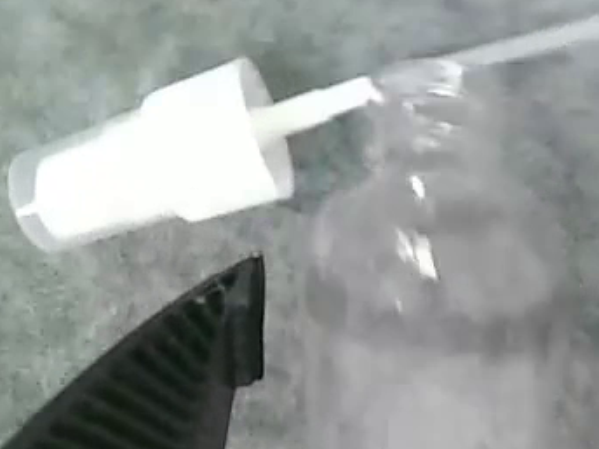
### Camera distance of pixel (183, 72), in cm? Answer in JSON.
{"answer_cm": 13}

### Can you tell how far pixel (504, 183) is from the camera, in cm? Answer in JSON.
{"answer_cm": 14}

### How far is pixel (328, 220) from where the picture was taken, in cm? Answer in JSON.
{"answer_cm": 15}

